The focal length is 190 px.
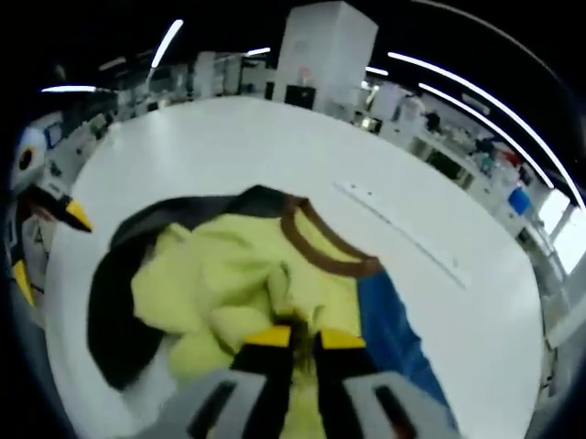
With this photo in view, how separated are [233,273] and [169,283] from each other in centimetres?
5.4

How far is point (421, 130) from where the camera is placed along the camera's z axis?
5.482 feet

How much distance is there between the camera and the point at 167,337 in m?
0.120

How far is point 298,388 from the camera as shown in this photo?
0.355 ft

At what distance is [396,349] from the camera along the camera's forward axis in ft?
0.471

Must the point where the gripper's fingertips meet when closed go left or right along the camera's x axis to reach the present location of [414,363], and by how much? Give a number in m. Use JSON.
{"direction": "right", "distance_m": 0.100}

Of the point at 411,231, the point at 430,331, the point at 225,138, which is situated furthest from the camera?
the point at 225,138

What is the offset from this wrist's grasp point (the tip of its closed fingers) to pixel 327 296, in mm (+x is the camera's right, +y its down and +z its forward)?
(13, 2, 48)

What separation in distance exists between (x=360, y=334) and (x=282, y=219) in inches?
6.34

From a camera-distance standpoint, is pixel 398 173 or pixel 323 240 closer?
pixel 323 240

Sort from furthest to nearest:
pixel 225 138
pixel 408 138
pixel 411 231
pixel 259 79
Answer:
pixel 259 79, pixel 408 138, pixel 225 138, pixel 411 231

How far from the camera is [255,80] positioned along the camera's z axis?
3.996m

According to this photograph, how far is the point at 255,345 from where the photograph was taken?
0.081 metres

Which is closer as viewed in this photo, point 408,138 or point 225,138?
point 225,138

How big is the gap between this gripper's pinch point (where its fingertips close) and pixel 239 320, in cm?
5.5

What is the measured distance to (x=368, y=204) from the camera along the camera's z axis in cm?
31.4

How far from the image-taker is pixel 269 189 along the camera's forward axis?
0.271 metres

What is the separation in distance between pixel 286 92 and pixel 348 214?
256.7 centimetres

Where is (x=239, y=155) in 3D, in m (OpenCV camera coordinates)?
(-0.133, -0.174, 0.372)

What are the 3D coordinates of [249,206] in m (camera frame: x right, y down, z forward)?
(-0.070, -0.041, 0.250)

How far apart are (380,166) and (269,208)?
0.367m

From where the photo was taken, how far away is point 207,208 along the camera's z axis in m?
0.229

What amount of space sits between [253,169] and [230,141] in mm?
186

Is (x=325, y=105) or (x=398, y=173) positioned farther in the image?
(x=325, y=105)

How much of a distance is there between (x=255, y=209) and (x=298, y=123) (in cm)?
57.3

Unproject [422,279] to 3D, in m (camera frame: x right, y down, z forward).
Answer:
(0.163, 0.057, 0.216)

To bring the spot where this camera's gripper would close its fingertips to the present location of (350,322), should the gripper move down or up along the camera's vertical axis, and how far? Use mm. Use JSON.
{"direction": "down", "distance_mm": 24}
